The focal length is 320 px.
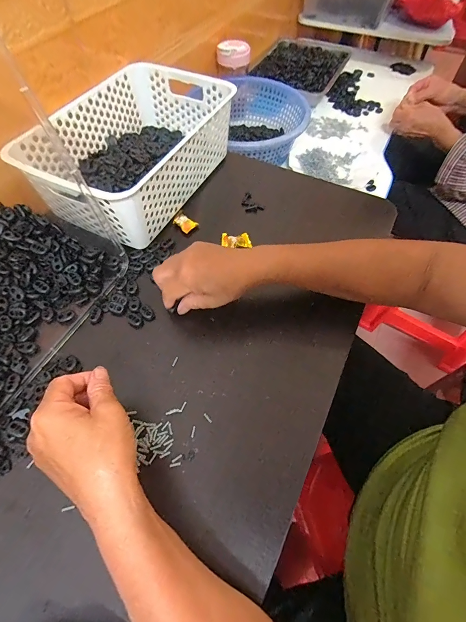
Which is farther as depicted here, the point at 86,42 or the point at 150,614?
the point at 86,42

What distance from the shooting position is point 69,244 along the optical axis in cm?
41.6

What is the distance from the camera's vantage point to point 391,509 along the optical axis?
1.174ft

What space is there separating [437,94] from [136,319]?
827 millimetres

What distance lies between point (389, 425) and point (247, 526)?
12.21 inches

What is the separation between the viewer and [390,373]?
534 millimetres

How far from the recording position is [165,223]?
468 mm

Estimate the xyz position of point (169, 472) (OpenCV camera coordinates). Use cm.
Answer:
(-6.1, 15.4, 31.5)

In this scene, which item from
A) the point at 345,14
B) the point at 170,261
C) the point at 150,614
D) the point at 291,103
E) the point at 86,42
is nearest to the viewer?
the point at 150,614

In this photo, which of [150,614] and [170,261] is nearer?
[150,614]

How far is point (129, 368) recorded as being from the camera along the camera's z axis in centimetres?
36.9

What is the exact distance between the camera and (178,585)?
0.733 feet

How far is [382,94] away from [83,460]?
1.269 meters

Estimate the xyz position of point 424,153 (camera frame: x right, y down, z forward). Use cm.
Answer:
(45.1, -37.2, 72.9)

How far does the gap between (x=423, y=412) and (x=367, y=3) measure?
3.928ft

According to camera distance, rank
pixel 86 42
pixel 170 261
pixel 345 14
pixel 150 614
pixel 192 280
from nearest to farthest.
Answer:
1. pixel 150 614
2. pixel 192 280
3. pixel 170 261
4. pixel 86 42
5. pixel 345 14

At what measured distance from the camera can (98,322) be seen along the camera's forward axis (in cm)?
40.1

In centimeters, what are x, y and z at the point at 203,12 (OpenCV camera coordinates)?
(-10.2, -103.2, 104.3)

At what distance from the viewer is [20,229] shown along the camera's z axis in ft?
1.310

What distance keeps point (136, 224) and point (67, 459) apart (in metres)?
0.283

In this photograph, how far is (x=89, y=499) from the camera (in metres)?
0.223

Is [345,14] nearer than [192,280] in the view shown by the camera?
No

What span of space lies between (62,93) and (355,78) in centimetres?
86.1
